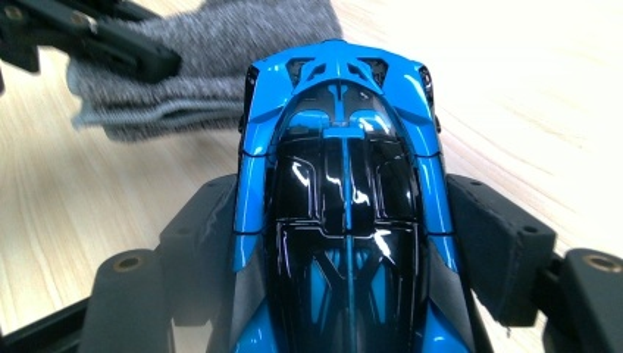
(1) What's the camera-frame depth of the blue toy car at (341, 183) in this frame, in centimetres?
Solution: About 8.0 centimetres.
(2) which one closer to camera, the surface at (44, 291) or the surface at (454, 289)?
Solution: The surface at (454, 289).
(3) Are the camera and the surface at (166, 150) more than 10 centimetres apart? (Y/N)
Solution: Y.
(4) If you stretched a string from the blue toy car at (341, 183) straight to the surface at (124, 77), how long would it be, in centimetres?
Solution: About 14.7 centimetres.
